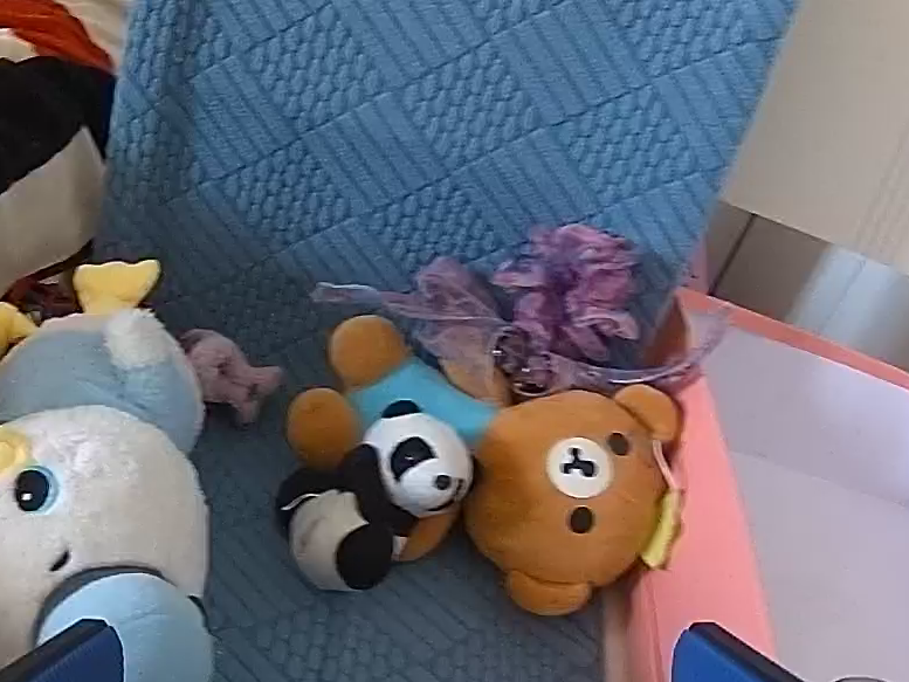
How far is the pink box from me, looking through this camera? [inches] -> Roughly 24 in
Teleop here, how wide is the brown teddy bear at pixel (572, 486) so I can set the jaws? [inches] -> Roughly 4 in
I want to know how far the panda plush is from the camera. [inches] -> Roughly 18 in
